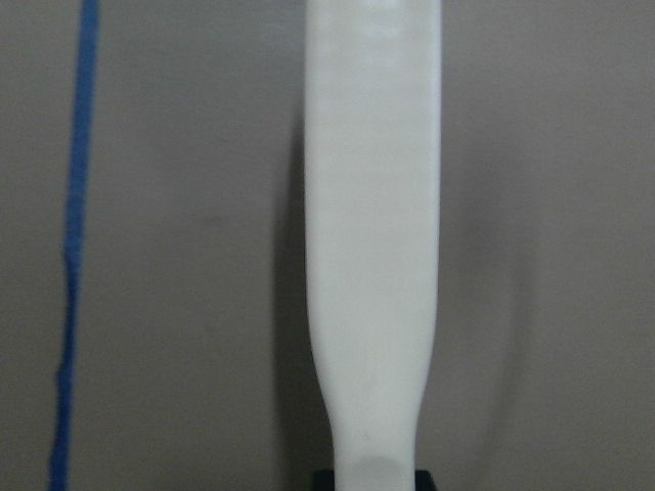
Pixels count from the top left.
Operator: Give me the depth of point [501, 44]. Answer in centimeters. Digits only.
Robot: 24.9
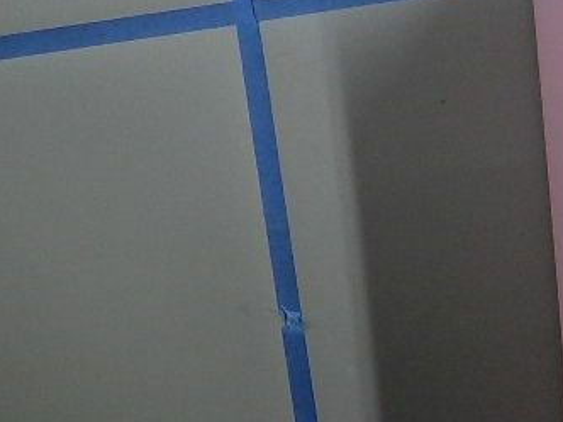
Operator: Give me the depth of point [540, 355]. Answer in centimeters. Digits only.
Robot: 35.9
